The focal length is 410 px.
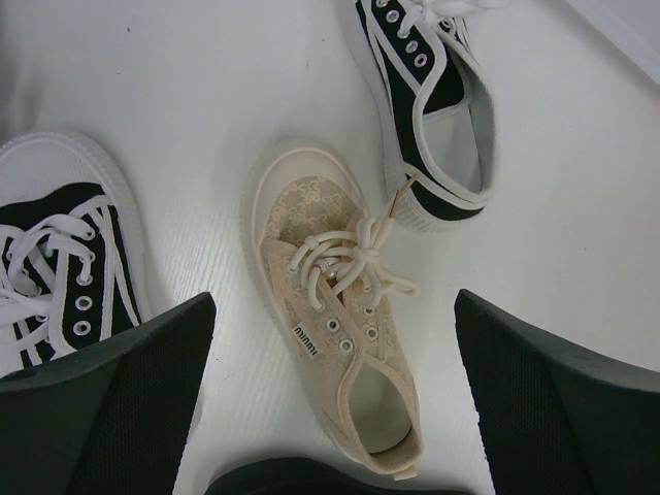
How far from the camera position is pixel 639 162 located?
0.384m

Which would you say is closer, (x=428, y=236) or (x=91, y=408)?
(x=91, y=408)

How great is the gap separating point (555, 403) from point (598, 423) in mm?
13

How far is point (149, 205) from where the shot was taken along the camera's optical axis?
12.08 inches

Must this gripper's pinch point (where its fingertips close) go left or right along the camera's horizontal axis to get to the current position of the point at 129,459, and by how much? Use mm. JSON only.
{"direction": "left", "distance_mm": 44}

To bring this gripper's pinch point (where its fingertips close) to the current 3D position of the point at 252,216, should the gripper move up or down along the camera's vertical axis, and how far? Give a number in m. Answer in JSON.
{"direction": "up", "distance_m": 0.042}

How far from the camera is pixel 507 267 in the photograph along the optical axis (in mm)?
361

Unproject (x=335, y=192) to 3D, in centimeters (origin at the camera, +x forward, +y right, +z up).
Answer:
(28.5, 0.0, 4.0)

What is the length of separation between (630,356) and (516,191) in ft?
0.654

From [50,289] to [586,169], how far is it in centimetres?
44.0

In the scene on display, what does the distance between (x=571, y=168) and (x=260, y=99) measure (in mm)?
287

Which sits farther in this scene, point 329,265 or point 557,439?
point 329,265

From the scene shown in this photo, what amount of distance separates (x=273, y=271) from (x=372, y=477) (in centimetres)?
20.4

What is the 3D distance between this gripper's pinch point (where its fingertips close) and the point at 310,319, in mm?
123

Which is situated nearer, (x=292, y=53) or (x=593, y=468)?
(x=593, y=468)

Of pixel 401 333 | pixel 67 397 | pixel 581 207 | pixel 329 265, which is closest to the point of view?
pixel 67 397

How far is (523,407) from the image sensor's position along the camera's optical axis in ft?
0.306

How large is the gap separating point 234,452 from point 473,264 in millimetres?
254

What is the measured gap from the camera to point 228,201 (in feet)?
1.041

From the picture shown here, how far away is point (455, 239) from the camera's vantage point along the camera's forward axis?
35.2 centimetres

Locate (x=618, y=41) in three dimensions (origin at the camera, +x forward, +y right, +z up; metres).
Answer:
(0.361, 0.255, 0.187)

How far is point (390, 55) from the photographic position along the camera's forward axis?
0.887 feet

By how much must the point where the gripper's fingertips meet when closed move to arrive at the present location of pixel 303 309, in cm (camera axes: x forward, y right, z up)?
(12.1, -2.0, -2.2)

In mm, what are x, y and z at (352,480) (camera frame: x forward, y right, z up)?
(327, 13, -188)

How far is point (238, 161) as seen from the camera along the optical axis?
0.318 m

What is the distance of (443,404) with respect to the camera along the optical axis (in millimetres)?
353

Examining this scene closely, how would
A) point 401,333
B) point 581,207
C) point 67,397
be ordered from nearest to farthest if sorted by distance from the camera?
1. point 67,397
2. point 401,333
3. point 581,207
